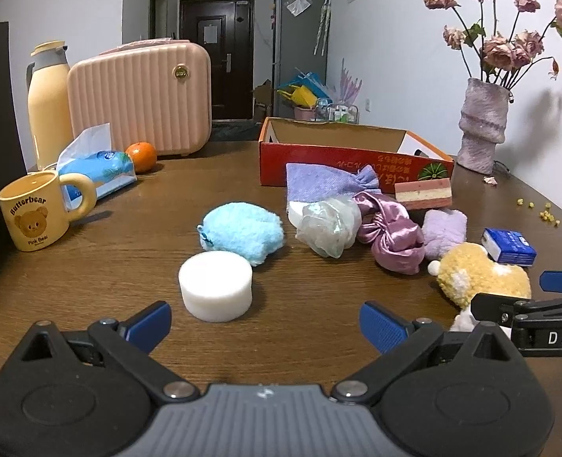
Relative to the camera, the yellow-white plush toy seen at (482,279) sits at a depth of 21.1 centimetres.
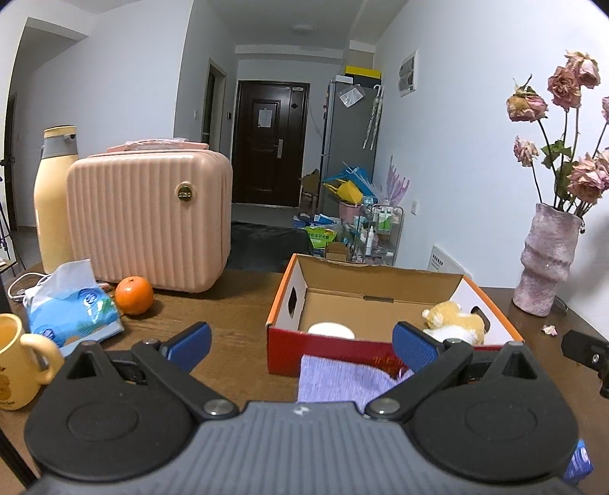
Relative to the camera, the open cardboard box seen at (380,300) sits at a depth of 50.7 centimetres.
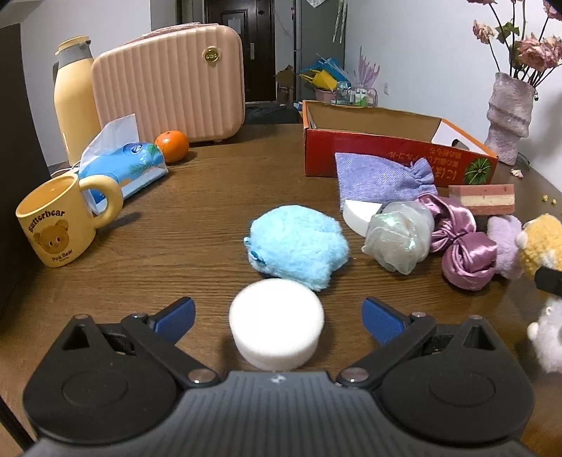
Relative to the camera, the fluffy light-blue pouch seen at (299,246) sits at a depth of 20.3 centimetres.
